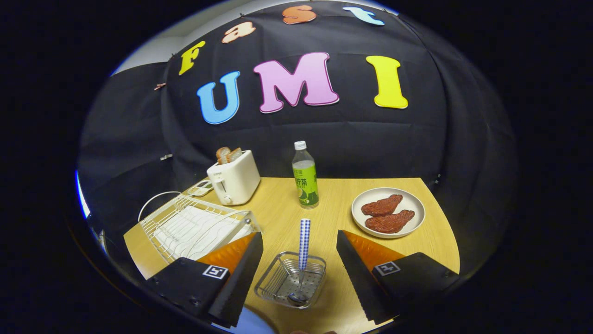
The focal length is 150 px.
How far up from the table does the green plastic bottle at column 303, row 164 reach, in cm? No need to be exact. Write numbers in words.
Twenty centimetres.
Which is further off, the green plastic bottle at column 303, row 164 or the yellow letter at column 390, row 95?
The yellow letter.
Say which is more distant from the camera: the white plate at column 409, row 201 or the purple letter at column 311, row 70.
The purple letter.
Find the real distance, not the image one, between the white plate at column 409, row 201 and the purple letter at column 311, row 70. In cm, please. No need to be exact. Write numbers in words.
Sixty-five centimetres.
